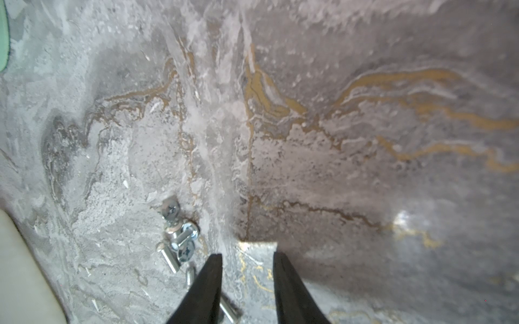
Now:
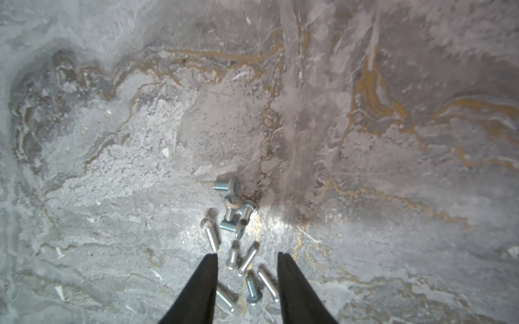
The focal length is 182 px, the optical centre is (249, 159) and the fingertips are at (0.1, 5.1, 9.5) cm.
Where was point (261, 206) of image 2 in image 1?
[201, 227]
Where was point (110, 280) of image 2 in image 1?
[120, 296]
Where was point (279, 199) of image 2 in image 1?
[214, 218]
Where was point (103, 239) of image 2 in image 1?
[108, 260]
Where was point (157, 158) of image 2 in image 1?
[122, 190]
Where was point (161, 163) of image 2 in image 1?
[125, 194]
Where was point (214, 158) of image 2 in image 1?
[156, 184]
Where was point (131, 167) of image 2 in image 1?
[109, 199]
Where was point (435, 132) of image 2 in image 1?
[345, 123]
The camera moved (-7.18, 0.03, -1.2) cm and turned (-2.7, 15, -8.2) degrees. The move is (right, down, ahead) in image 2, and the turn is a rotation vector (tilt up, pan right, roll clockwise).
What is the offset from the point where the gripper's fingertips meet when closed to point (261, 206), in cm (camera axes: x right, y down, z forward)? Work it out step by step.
Match in image 1: (201, 227)
Lens distortion: small
Corrected for the turn = (201, 227) rotated by (2.7, -15, 8.2) degrees = (136, 213)
Shift in x = 136 − 261 = -125 px
Pixels from centre = 136 − 249 = -113 px
Depth = (focal length × move right − pixels from centre × move ahead) ÷ shift = (182 × (-7.18) − (-113) × (-1.2)) ÷ (-125) = (-1306.76 − 135.6) ÷ (-125) = -1442.36 ÷ (-125) = 11.5 cm
Right of the camera ≈ 0.8 cm
Down from the camera ≈ 2.8 cm
From the fingertips = (right, down, depth) − fingertips = (0.8, 2.8, 11.5) − (0.1, 5.1, 9.5) = (0.7, -2.3, 2.0) cm
Between the fingers? no
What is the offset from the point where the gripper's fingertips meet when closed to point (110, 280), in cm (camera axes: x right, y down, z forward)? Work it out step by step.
Match in image 1: (120, 296)
Lens distortion: small
Corrected for the turn = (120, 296) rotated by (2.7, -15, 8.2) degrees = (12, 292)
Shift in x = 12 − 110 = -98 px
Pixels from centre = 12 − 249 = -237 px
Depth = (focal length × move right − pixels from centre × move ahead) ÷ shift = (182 × (-7.18) − (-237) × (-1.2)) ÷ (-98) = (-1306.76 − 284.4) ÷ (-98) = -1591.16 ÷ (-98) = 16.2 cm
Right of the camera ≈ -12.3 cm
Down from the camera ≈ 10.1 cm
From the fingertips = (right, down, depth) − fingertips = (-12.3, 10.1, 16.2) − (0.1, 5.1, 9.5) = (-12.4, 5.0, 6.7) cm
Between the fingers? no
